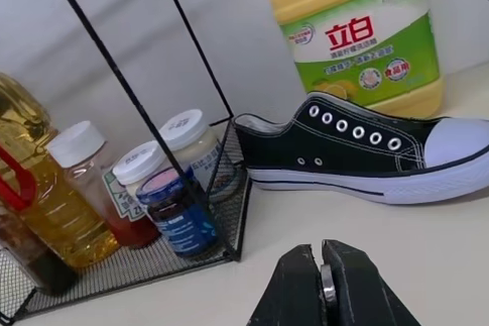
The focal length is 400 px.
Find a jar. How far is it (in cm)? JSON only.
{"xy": [81, 149], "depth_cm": 39.9}
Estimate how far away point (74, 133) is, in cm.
40.5
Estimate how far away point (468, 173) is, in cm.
29.4
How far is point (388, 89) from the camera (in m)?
0.402
